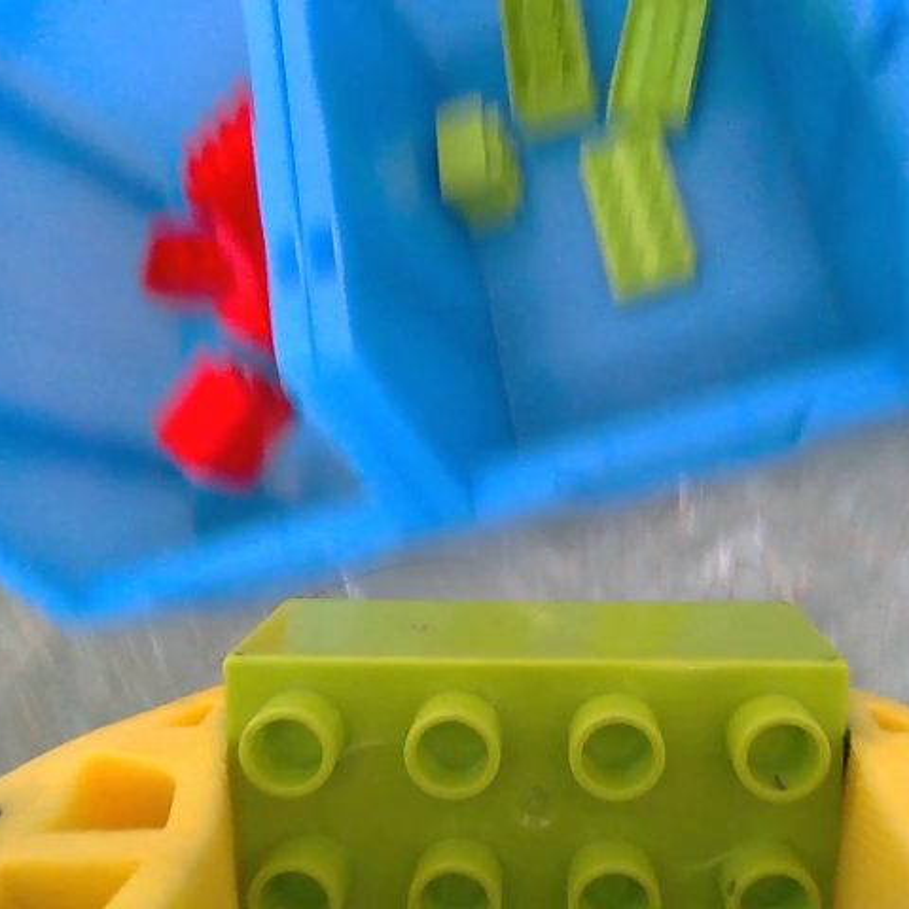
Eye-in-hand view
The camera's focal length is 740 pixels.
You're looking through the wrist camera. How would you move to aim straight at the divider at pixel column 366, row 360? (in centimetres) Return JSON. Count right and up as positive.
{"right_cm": -4.8, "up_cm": 1.0}

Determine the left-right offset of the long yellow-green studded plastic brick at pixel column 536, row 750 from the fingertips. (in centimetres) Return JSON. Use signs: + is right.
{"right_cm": -0.2}

